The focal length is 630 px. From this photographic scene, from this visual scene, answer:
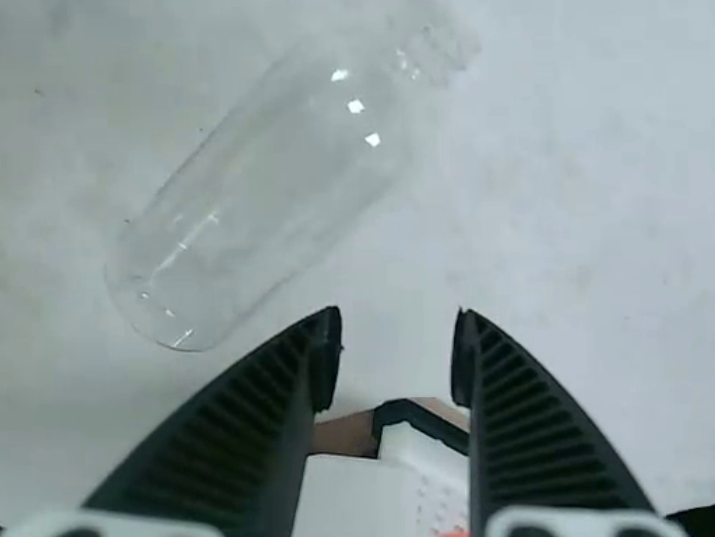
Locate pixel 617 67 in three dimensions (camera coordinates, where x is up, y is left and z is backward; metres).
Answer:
(0.051, -0.066, -0.157)

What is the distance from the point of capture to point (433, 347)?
21.3cm

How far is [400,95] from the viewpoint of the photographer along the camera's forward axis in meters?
0.167

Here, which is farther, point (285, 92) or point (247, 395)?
point (285, 92)

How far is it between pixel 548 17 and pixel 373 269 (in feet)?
0.288

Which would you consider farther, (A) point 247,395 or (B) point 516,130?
(B) point 516,130

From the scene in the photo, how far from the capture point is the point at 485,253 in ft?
0.627

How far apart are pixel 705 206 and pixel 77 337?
0.208 metres

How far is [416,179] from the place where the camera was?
0.591 feet

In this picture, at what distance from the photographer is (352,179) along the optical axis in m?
0.182

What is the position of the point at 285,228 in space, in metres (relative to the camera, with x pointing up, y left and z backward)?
(0.012, 0.022, -0.193)

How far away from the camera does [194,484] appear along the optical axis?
0.090 meters

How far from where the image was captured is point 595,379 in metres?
0.214

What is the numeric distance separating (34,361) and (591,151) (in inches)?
7.99

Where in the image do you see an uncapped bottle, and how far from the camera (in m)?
(277, 179), 0.185 m

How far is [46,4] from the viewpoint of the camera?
164 mm

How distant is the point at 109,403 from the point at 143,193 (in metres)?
0.095

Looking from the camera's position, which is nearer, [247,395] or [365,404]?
[247,395]
